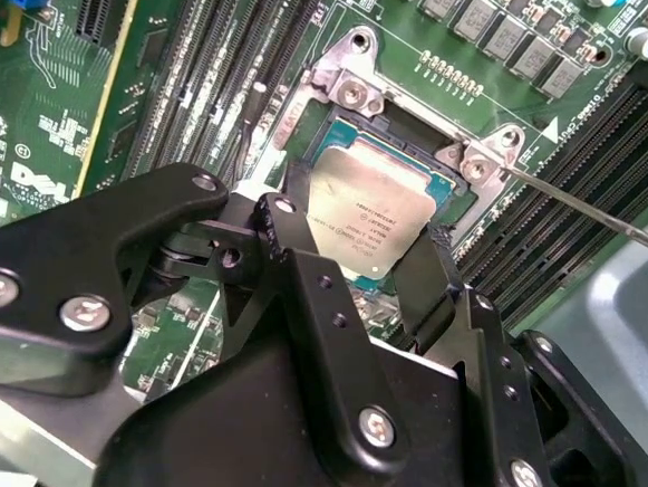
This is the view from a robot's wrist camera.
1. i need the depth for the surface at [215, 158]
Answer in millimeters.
147 mm
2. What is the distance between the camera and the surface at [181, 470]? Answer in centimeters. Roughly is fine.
5 cm
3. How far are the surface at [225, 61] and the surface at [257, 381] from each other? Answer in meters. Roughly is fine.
0.10 m
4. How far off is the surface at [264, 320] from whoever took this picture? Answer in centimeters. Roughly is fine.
9 cm
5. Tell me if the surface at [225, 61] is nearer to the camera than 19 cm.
yes
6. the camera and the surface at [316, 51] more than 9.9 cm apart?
yes
